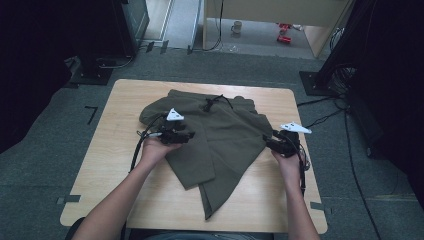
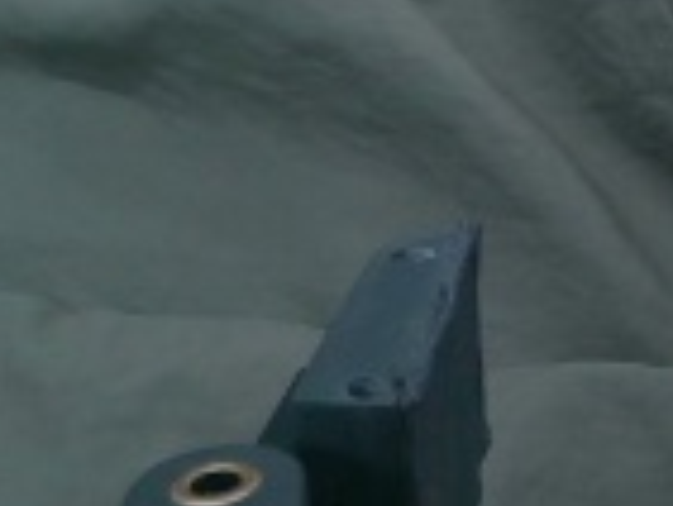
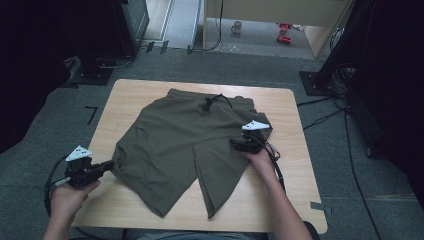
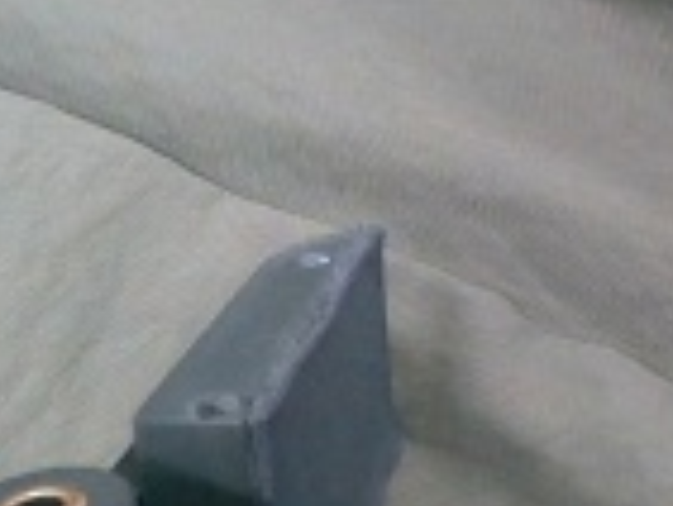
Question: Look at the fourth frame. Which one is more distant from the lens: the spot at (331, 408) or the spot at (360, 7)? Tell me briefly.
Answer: The spot at (360, 7) is further.

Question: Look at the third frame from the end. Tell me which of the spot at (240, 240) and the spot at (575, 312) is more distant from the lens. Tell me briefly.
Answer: I think the spot at (240, 240).

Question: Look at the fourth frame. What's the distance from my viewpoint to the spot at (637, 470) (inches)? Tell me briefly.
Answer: I'd say 4 inches.

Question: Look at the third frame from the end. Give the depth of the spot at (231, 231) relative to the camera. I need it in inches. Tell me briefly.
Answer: Around 8 inches.

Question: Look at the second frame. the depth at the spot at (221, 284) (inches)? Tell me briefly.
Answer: The camera is 8 inches from the spot at (221, 284).

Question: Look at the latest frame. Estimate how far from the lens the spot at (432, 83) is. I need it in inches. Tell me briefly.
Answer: 5 inches.

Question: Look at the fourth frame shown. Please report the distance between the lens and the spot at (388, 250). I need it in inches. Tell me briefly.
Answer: Somewhere near 5 inches.

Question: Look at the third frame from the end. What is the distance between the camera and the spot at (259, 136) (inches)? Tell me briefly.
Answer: Around 8 inches.

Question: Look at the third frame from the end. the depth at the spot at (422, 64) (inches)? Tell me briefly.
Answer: Close to 8 inches.

